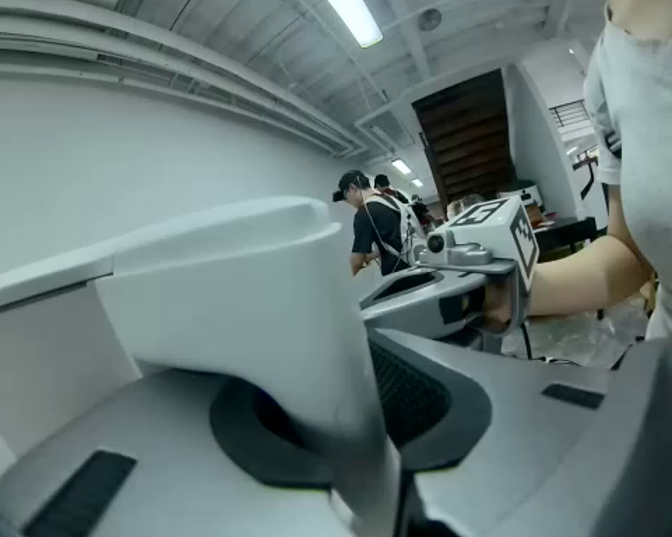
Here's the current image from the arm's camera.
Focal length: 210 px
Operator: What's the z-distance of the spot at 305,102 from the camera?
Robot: That's 1.83 m.
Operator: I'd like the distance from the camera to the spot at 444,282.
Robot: Its depth is about 0.13 m.
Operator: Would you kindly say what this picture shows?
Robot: It shows a close-up of grey and white gripper equipment in an indoor workspace, with people in the middle distance and at the right edge.
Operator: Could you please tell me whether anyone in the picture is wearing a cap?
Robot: Yes, a black cap.
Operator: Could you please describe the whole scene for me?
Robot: This is a wide-angle view of an indoor workspace with white walls, pipes along the ceiling and bright strip lights. Large grey and white gripper parts fill the foreground, and a person in a light top at the right has an arm reaching to a similar device with a black-and-white marker cube. Farther back, a person in a black cap and dark shirt is looking down, with a dark staircase rising behind.
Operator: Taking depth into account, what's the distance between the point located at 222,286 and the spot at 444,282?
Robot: About 0.13 m, straight-line.
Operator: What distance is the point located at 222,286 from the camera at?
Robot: 0.06 m.
